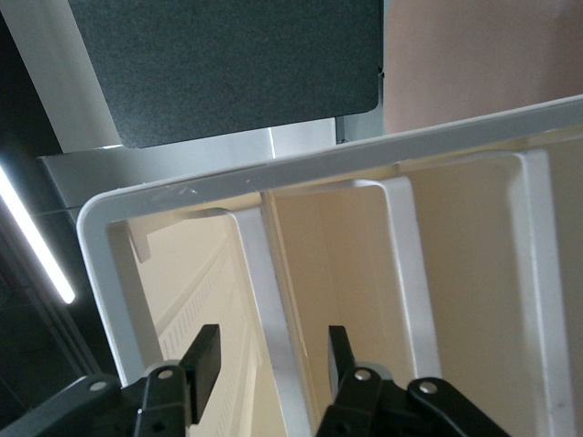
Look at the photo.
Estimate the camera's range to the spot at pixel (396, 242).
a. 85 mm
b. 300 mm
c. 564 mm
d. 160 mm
d
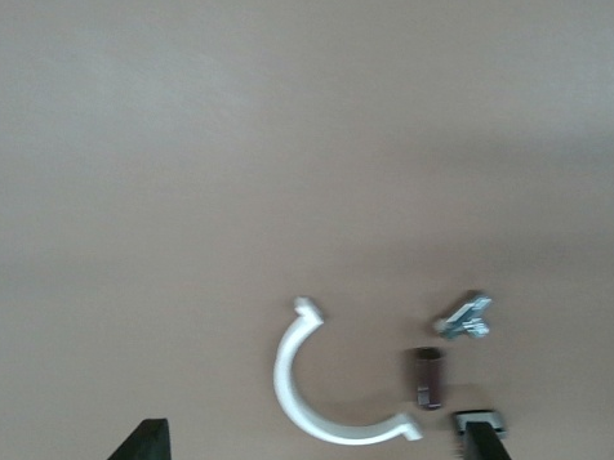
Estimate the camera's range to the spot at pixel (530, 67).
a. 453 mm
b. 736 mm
a
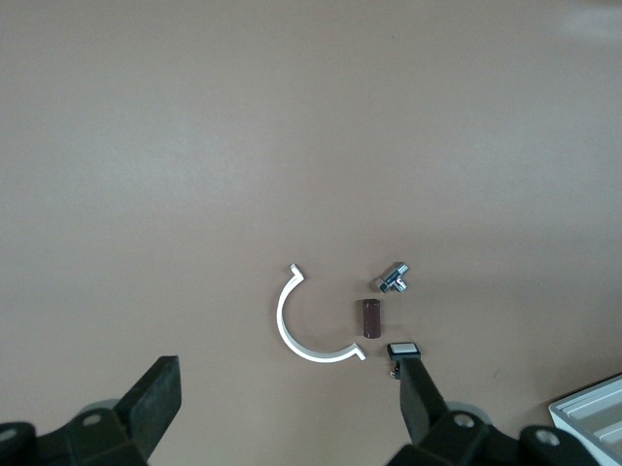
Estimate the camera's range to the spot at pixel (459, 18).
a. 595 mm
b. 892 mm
a
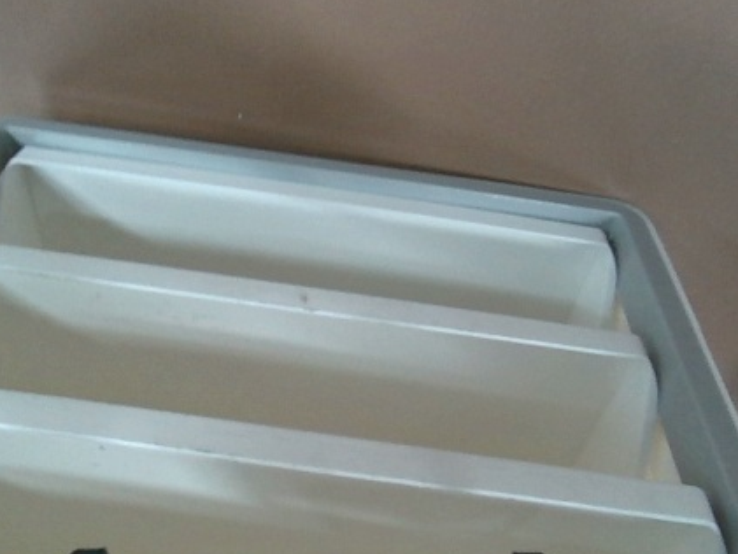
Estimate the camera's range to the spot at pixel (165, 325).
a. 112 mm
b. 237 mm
b
